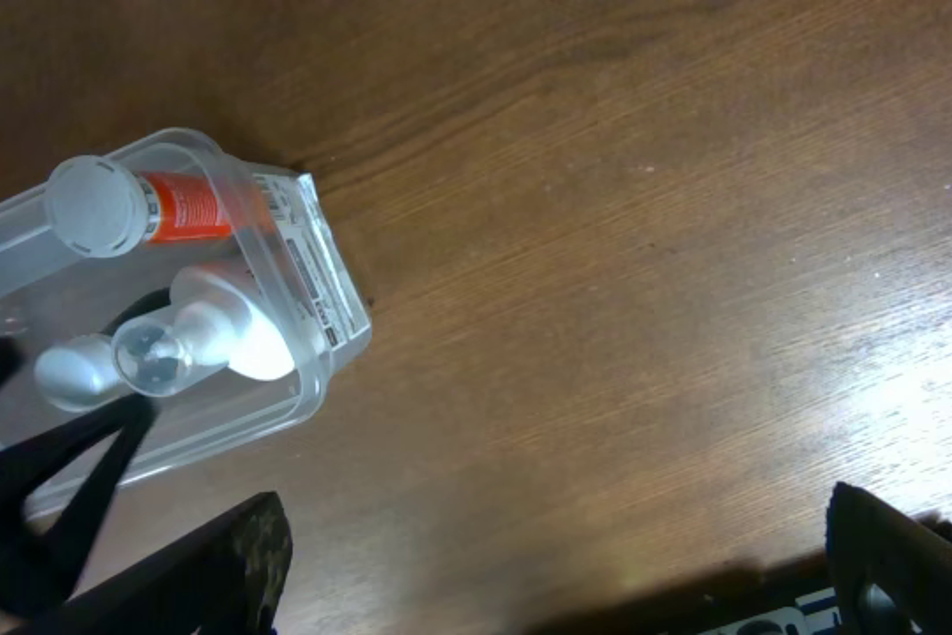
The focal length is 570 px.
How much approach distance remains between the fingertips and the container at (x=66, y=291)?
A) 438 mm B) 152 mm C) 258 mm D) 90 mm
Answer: C
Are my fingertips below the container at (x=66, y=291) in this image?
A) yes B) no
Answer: A
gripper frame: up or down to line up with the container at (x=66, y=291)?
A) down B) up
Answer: A
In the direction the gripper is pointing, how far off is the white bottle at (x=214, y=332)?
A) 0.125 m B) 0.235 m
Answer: A
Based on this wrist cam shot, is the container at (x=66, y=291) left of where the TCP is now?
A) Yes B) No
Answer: A
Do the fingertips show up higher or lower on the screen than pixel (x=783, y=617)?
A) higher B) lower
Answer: A
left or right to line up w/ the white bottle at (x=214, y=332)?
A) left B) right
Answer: A
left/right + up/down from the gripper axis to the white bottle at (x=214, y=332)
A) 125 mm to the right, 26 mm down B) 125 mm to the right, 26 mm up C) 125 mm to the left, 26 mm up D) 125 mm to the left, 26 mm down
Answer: D
